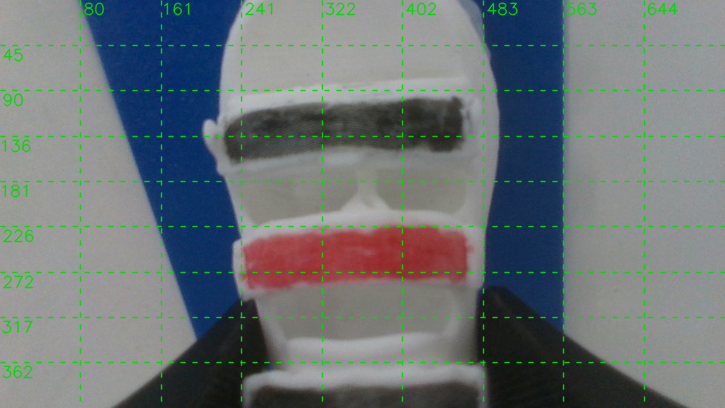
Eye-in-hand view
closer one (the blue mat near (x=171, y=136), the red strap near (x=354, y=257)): red strap
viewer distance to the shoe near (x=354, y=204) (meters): 0.08
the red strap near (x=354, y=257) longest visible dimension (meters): 0.04
